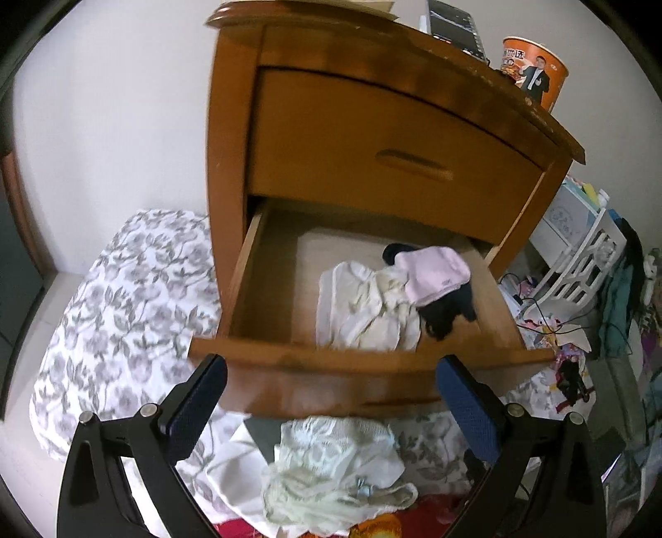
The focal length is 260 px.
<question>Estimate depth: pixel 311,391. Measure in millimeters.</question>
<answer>I'd estimate 181 millimeters.</answer>
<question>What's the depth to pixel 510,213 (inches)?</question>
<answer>It's about 11.5 inches away.</answer>
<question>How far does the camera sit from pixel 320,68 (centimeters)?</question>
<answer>About 17.2 centimeters from the camera.</answer>
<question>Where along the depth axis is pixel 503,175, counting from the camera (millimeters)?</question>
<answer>Somewhere near 250 millimeters.</answer>
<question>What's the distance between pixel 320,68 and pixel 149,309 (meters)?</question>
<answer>The distance is about 0.500 meters.</answer>
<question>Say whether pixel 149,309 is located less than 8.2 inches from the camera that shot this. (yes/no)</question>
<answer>No.</answer>
